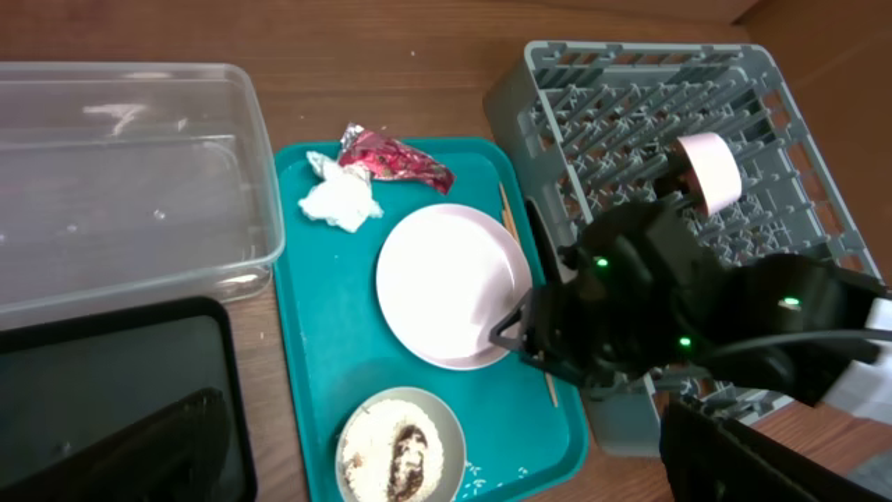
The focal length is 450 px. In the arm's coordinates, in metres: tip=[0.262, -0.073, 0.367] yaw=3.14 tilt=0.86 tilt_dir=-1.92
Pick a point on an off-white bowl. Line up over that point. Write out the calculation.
Off-white bowl: pixel (410, 395)
Where the gripper would land: (300, 409)
Error right in the image ~ 0.100 m
Error up in the image ~ 0.014 m
Image right, in the arm's axes = (cos(yaw), sin(yaw)) = (cos(3.14), sin(3.14)) = (-1.000, 0.002)
Image up, in the arm's axes = (-sin(yaw), cos(yaw)) = (-0.002, -1.000)
Move = error right * image right + error up * image up = 0.100 * (-1.000, 0.002) + 0.014 * (-0.002, -1.000) = (-0.100, -0.014) m
New position = tip + move = (0.262, -0.073) + (-0.100, -0.014) = (0.162, -0.087) m
Distance to move = sqrt((-0.100)**2 + (-0.014)**2) = 0.101 m
Lined up before moving (within 0.02 m)? 0.101 >= 0.02, so no
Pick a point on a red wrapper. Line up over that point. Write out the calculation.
Red wrapper: pixel (388, 158)
Where the gripper would land: (300, 409)
Error right in the image ~ 0.065 m
Error up in the image ~ 0.268 m
Image right, in the arm's axes = (cos(yaw), sin(yaw)) = (cos(3.14), sin(3.14)) = (-1.000, 0.002)
Image up, in the arm's axes = (-sin(yaw), cos(yaw)) = (-0.002, -1.000)
Move = error right * image right + error up * image up = 0.065 * (-1.000, 0.002) + 0.268 * (-0.002, -1.000) = (-0.066, -0.268) m
New position = tip + move = (0.262, -0.073) + (-0.066, -0.268) = (0.196, -0.341) m
Distance to move = sqrt((-0.066)**2 + (-0.268)**2) = 0.276 m
Lined up before moving (within 0.02 m)? 0.276 >= 0.02, so no
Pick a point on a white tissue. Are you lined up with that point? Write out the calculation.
White tissue: pixel (339, 202)
Where the gripper would land: (300, 409)
Error right in the image ~ 0.016 m
Error up in the image ~ 0.203 m
Image right, in the arm's axes = (cos(yaw), sin(yaw)) = (cos(3.14), sin(3.14)) = (-1.000, 0.002)
Image up, in the arm's axes = (-sin(yaw), cos(yaw)) = (-0.002, -1.000)
Move = error right * image right + error up * image up = 0.016 * (-1.000, 0.002) + 0.203 * (-0.002, -1.000) = (-0.016, -0.203) m
New position = tip + move = (0.262, -0.073) + (-0.016, -0.203) = (0.246, -0.276) m
Distance to move = sqrt((-0.016)**2 + (-0.203)**2) = 0.204 m
Lined up (within 0.02 m)? 0.204 >= 0.02, so no
